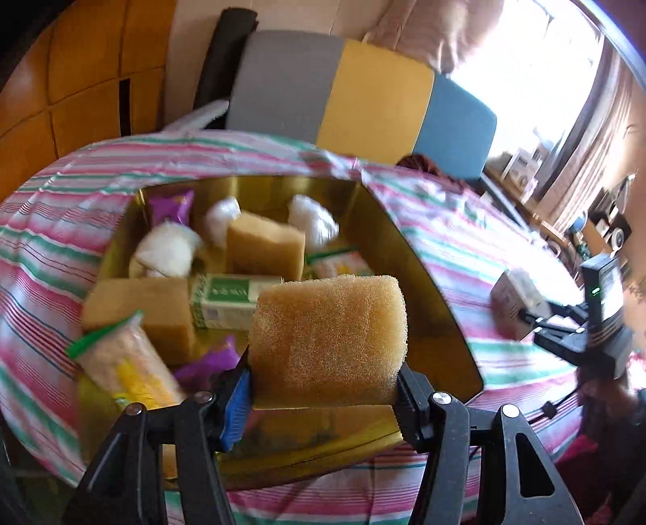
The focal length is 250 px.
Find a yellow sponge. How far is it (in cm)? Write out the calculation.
Position in the image: (328, 341)
Edge pixels: (249, 344), (406, 338)
Apparent size = √((406 - 249)² + (344 - 338)²) = 157 px
Actual size ≈ 6.5 cm
Depth = focal length × actual size / apparent size = 250 × 6.5 / 157 = 10.4 cm
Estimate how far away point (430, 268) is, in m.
0.306
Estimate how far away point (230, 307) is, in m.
0.168
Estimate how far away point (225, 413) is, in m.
0.068
